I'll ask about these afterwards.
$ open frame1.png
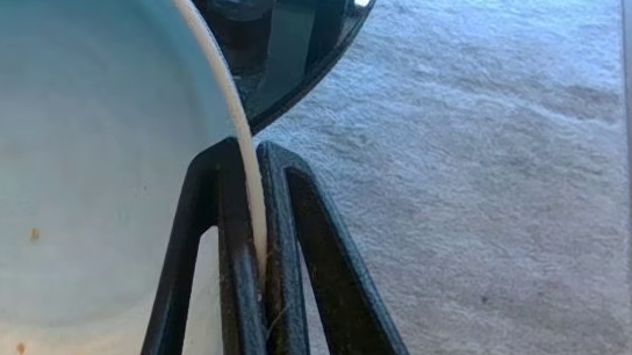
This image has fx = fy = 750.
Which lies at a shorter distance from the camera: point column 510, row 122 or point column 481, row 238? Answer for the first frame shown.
point column 481, row 238
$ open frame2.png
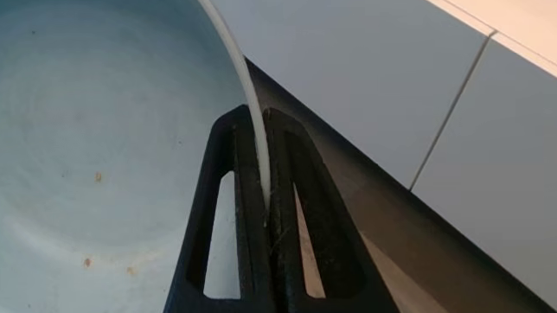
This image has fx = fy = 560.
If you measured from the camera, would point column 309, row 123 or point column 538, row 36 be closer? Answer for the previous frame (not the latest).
point column 309, row 123
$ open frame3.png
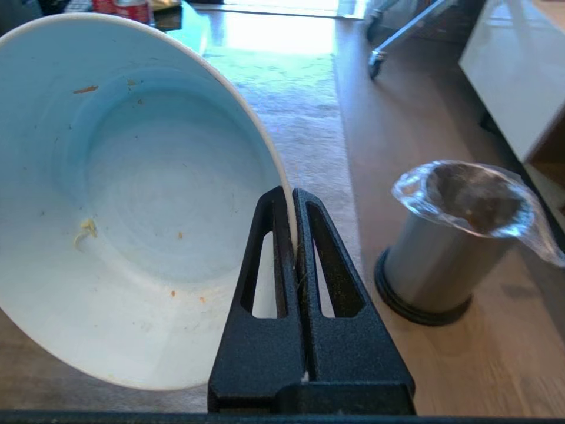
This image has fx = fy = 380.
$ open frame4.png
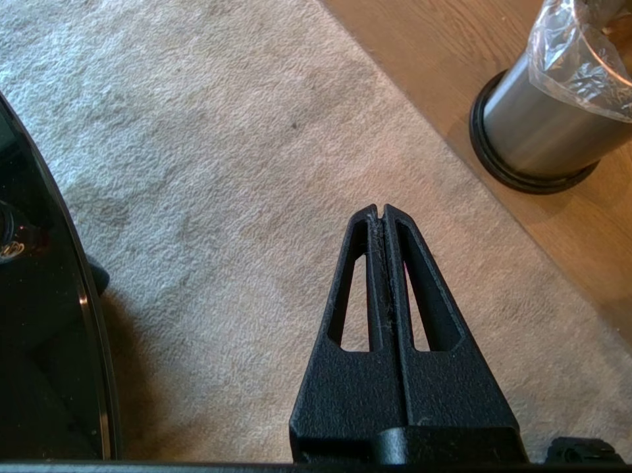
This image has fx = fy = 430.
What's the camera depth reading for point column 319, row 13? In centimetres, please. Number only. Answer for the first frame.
64.2
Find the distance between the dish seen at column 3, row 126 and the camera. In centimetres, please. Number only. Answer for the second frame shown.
17.2
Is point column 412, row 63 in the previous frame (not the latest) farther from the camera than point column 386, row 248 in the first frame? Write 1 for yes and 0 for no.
1
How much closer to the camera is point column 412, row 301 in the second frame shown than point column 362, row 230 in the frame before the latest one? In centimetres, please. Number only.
16.3
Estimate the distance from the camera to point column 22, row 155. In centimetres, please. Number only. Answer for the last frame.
27.3
